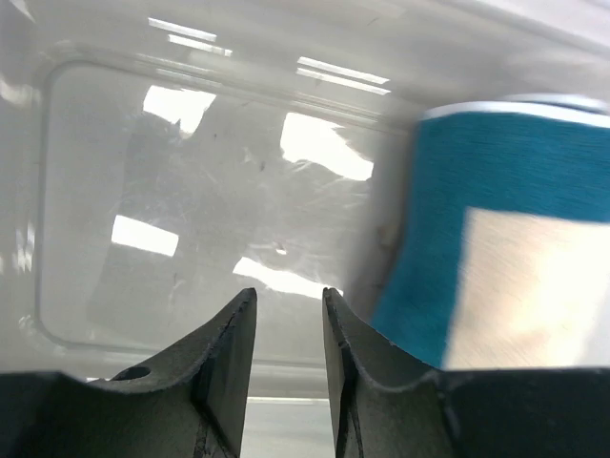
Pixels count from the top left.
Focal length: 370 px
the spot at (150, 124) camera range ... 21.5 centimetres
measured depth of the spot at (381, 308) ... 23.6 centimetres
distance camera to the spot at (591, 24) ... 24.6 centimetres
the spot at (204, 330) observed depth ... 10.1 centimetres
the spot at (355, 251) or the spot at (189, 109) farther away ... the spot at (355, 251)
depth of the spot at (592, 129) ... 17.7 centimetres
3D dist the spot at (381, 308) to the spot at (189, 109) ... 16.9 centimetres
